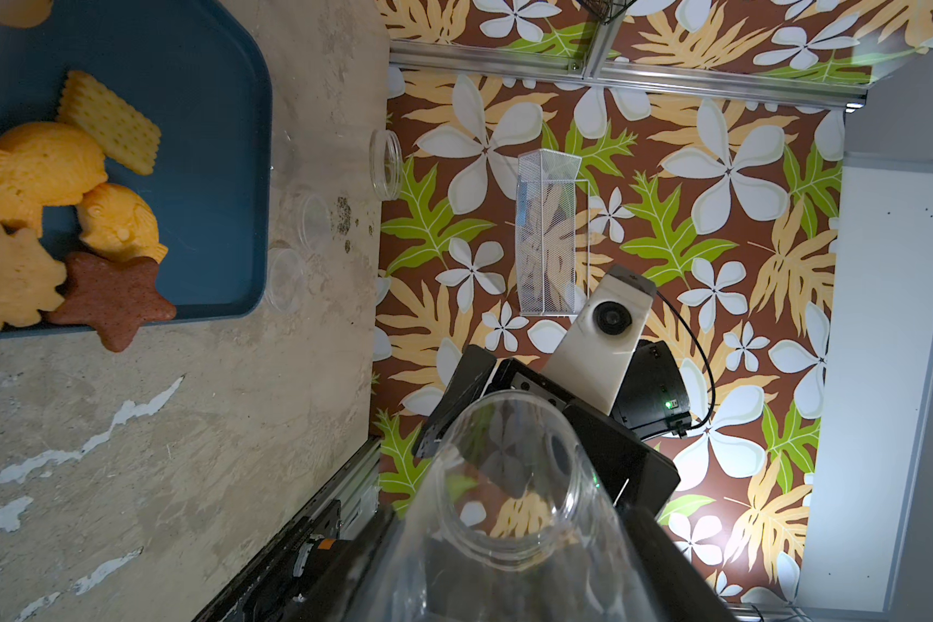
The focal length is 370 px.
The lateral move that lines the hand up with the brown star is 22 cm to the left.
The tray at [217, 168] lies at roughly 29 cm from the camera.
To line the gripper up with the tray, it needs to move 24 cm to the left.
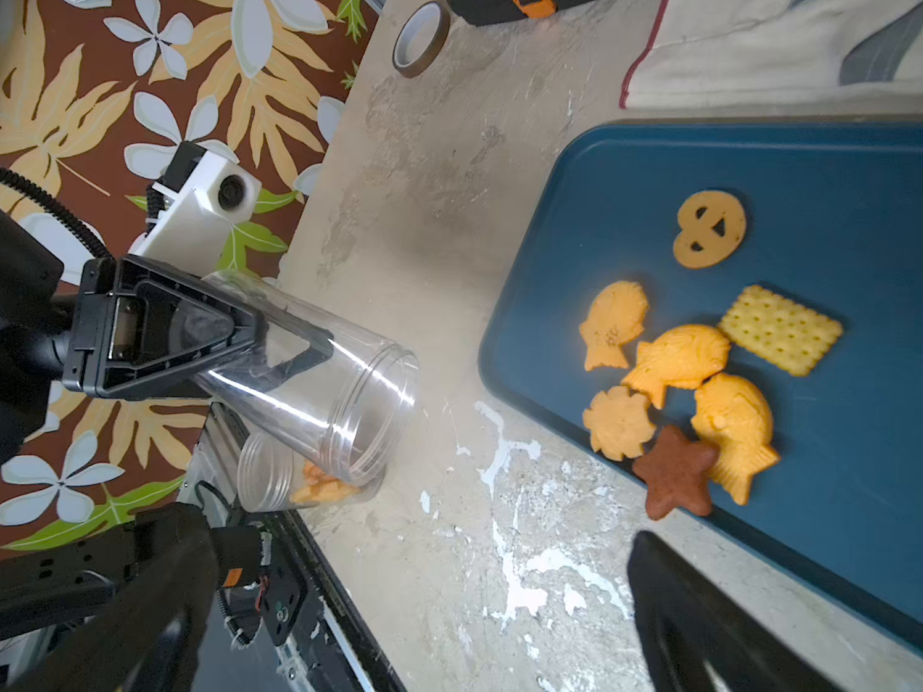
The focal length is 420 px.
The lateral move that lines the hand up with the orange fish-shaped toy biscuit is 13 cm to the right.
The orange fish-shaped toy biscuit lies at roughly 29 cm from the camera.
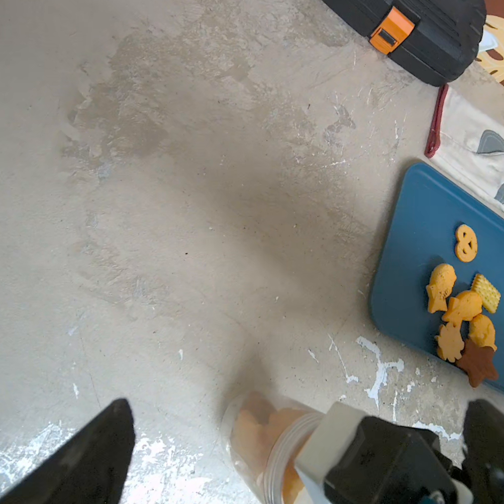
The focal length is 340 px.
The lateral move that lines the hand up with the tray at [415, 224] is 15 cm to the right.
The tray at [415, 224] lies at roughly 44 cm from the camera.
